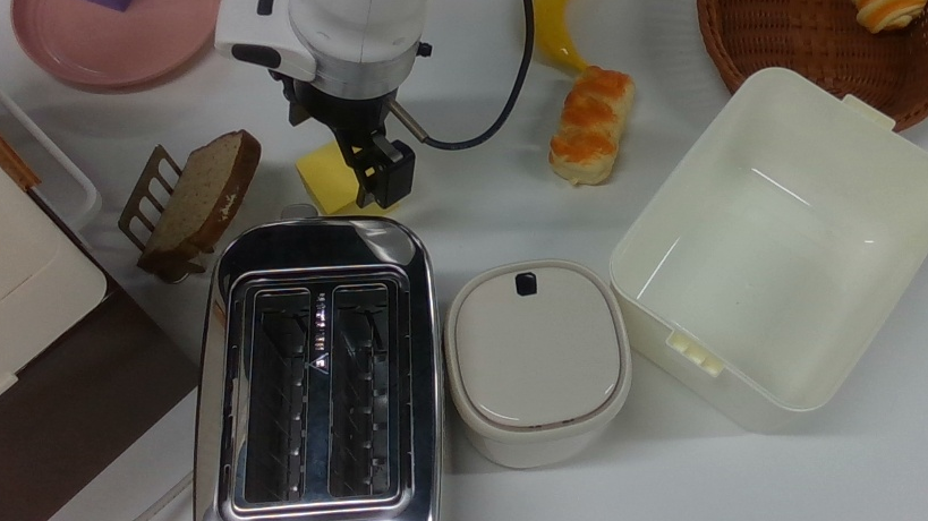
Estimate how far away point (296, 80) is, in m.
0.705
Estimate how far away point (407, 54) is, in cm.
65.6
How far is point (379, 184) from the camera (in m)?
0.760
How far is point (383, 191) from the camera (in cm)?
76.1
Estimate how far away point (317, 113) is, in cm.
71.1
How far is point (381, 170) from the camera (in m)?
0.738
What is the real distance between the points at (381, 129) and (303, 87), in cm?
7.1
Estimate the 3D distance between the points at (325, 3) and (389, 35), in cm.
4.9
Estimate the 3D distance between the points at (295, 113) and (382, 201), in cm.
11.9
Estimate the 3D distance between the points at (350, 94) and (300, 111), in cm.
17.5
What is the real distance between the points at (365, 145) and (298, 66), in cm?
10.8
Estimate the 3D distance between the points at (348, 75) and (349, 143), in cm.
12.1
